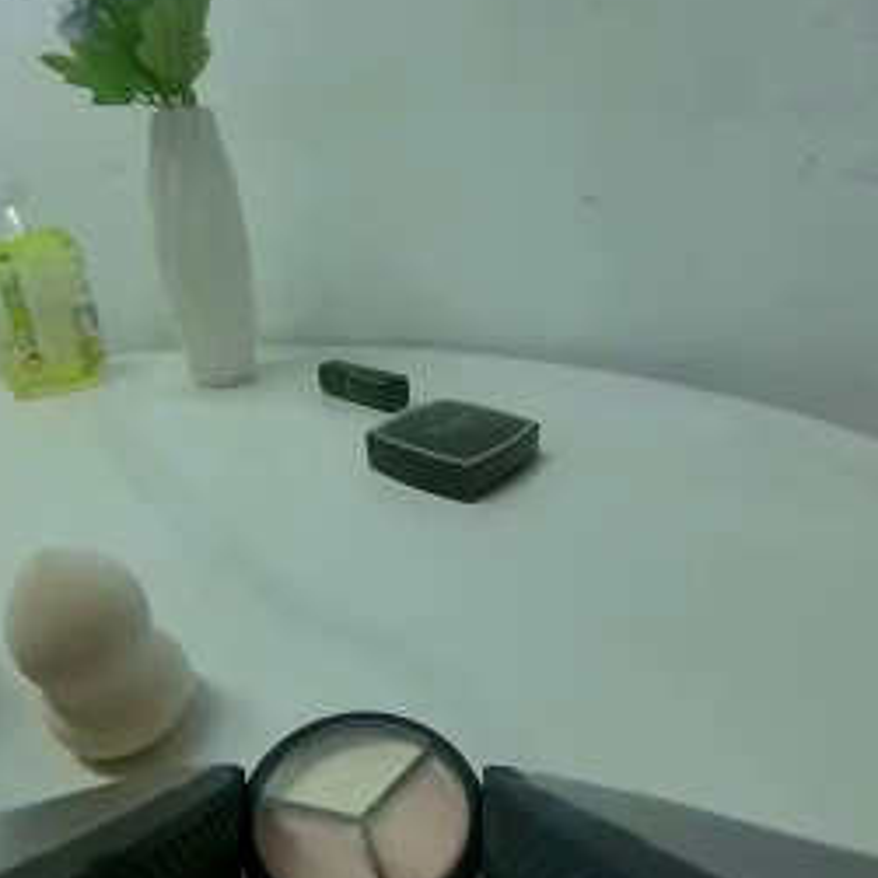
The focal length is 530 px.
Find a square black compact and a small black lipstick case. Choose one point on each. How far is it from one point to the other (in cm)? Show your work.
Square black compact: pixel (452, 442), depth ≈ 23.9 cm
Small black lipstick case: pixel (362, 379), depth ≈ 34.3 cm
Difference in the image plane ≈ 7.0 cm
Depth difference = 34.3 - 23.9 = 10.4 cm
Total distance = √(difference in the image plane² + depth difference²) = √(7.0² + 10.4²) = 12.5 cm
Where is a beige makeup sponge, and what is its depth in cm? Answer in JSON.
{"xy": [92, 655], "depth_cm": 10.9}
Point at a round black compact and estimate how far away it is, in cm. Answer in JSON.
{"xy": [362, 830], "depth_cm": 9.4}
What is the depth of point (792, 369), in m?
0.34
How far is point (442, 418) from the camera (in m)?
0.26
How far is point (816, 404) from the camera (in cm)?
33.6
